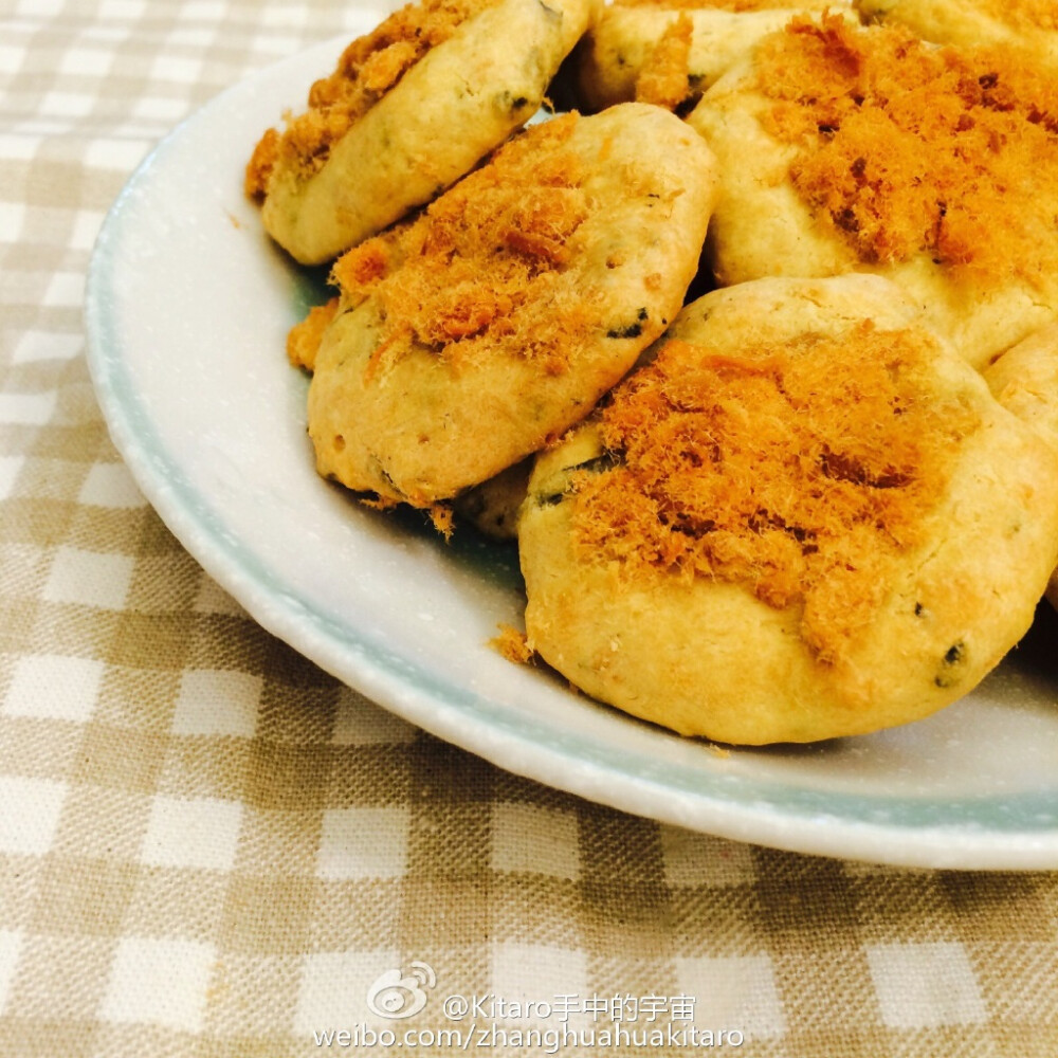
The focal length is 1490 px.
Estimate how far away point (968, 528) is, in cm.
15.1
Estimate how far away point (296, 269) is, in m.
0.213
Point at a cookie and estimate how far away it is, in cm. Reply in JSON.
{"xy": [508, 303], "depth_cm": 16.8}
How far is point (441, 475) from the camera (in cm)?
17.2
